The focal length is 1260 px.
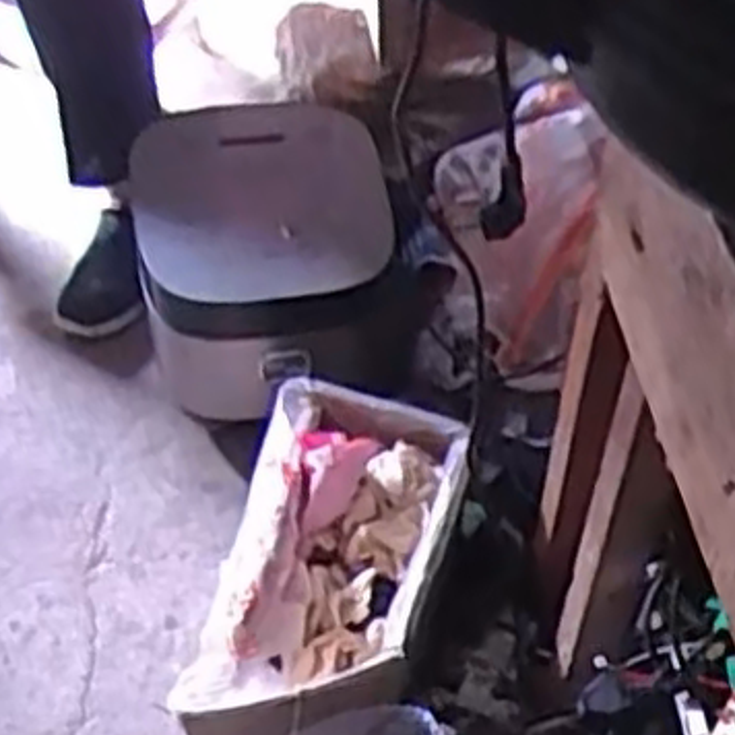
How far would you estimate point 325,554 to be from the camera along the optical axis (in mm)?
1125

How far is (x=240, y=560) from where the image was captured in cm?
106.4

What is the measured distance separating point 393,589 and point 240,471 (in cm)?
27.9

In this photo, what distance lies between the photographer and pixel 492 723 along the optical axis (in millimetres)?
1099

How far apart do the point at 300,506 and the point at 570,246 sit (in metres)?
0.37

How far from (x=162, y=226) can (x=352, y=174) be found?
189mm

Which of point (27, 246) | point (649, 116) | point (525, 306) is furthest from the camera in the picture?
point (27, 246)

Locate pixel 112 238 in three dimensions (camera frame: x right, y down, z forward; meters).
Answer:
(-0.267, -0.133, 1.385)

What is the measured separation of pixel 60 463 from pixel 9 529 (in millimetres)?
93

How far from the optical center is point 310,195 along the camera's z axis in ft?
4.05

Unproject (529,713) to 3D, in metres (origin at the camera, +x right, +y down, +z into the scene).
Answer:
(0.146, 0.312, 1.105)

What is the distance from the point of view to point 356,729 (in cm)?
103.6

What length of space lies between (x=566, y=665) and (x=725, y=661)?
0.21 m

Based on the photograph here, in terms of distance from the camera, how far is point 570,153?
1.28 m

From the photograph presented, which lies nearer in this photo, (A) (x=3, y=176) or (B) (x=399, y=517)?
(B) (x=399, y=517)

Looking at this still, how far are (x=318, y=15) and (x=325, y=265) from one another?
0.34 metres

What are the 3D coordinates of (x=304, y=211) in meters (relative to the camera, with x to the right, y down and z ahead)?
(-0.058, -0.145, 1.231)

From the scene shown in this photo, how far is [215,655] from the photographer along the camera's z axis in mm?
1041

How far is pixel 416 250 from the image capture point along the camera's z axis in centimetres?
140.9

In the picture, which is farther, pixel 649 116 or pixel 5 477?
pixel 5 477

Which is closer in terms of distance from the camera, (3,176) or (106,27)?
(106,27)

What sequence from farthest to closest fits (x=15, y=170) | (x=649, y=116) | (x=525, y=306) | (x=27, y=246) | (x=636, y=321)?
(x=15, y=170)
(x=27, y=246)
(x=525, y=306)
(x=636, y=321)
(x=649, y=116)

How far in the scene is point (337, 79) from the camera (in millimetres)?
1417
